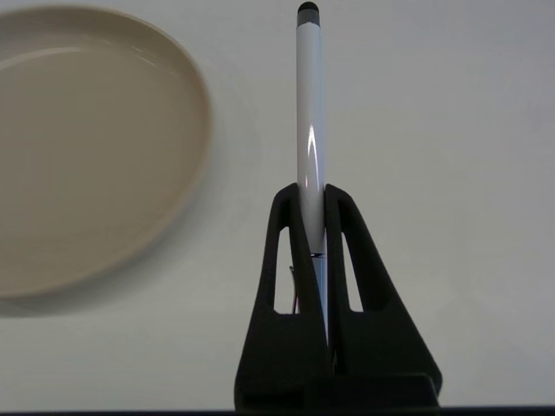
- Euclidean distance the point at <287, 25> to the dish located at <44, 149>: 22cm
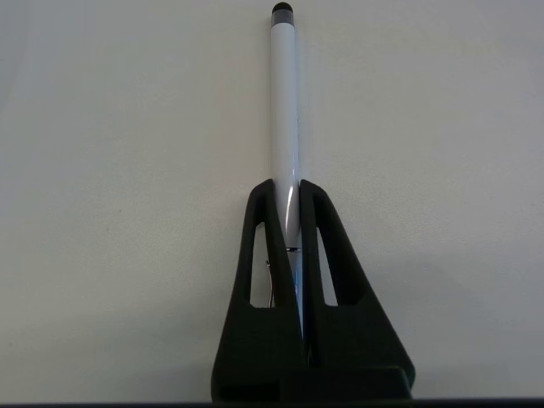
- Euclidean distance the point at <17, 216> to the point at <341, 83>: 13cm
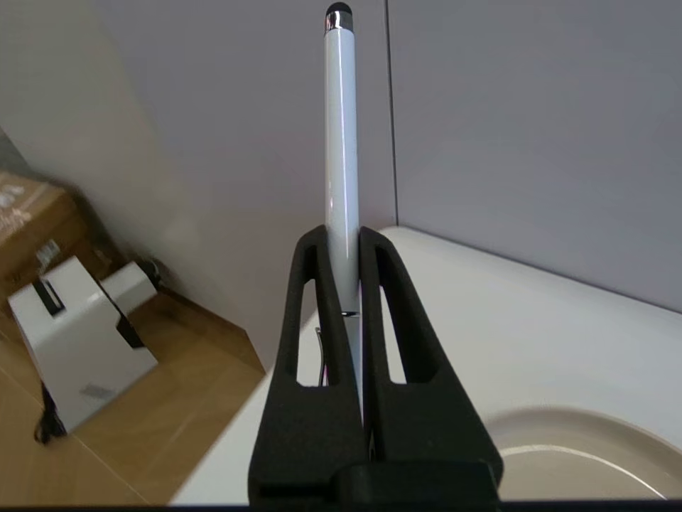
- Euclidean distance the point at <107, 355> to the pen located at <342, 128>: 127cm
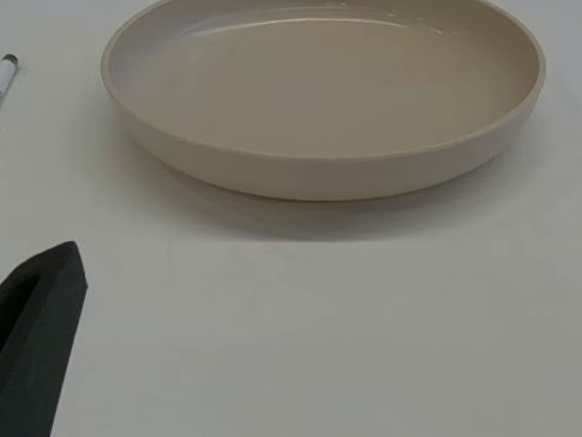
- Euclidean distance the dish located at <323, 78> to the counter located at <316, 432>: 23cm
